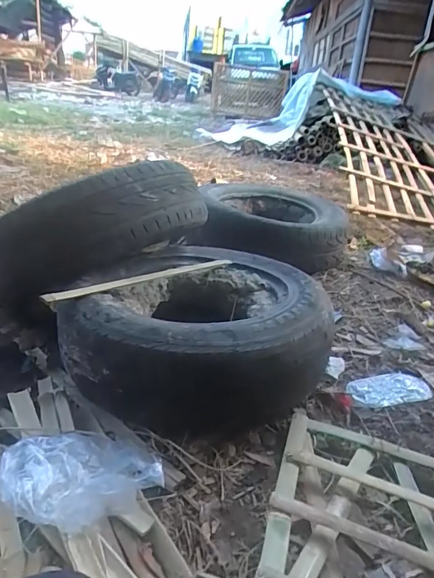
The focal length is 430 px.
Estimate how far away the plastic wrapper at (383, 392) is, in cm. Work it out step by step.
Opposite edges: (351, 397), (427, 385)
Real size ≈ 17.0 cm
Apparent size = √((427 − 351)² + (397 − 385)²) = 77 px
Depth = focal length × real size ÷ apparent size = 430 × 17.0 ÷ 77 = 94.9 cm
